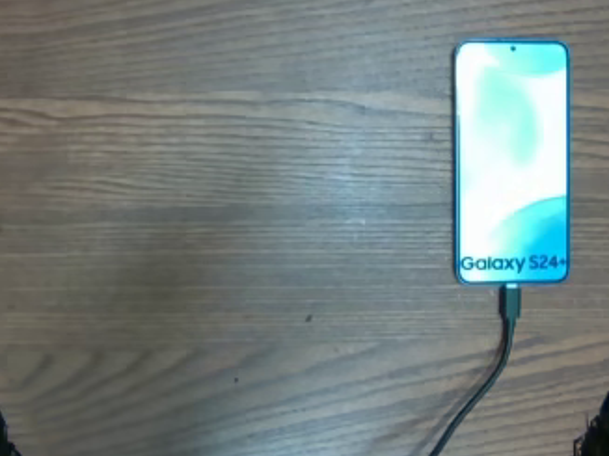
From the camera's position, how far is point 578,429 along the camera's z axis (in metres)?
0.41

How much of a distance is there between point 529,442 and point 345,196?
0.684ft

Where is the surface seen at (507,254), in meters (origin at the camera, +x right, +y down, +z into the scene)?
(0.132, 0.017, 0.394)

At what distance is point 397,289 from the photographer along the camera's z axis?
1.307 feet

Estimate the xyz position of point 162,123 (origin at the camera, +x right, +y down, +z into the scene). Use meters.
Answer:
(-0.090, -0.066, 0.385)

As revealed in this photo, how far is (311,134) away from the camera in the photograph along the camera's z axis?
392 mm

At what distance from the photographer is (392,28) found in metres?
0.39

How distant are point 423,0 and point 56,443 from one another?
0.37m

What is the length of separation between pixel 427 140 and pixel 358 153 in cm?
4.6

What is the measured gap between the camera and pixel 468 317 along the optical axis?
402mm

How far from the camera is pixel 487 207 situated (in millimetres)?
394

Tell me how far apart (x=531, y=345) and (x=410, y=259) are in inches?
4.00

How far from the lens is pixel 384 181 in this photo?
1.298 ft

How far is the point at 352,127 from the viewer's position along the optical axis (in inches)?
15.48

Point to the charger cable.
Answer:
(507, 311)
